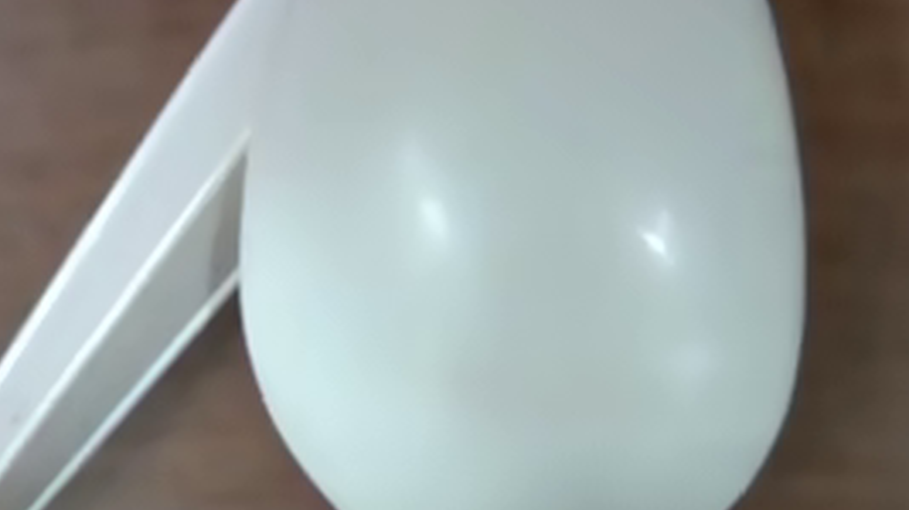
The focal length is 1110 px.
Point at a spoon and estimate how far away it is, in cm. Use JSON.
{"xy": [529, 205], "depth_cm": 6.5}
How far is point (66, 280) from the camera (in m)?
0.080
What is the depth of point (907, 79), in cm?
7.3
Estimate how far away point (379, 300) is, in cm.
6.7
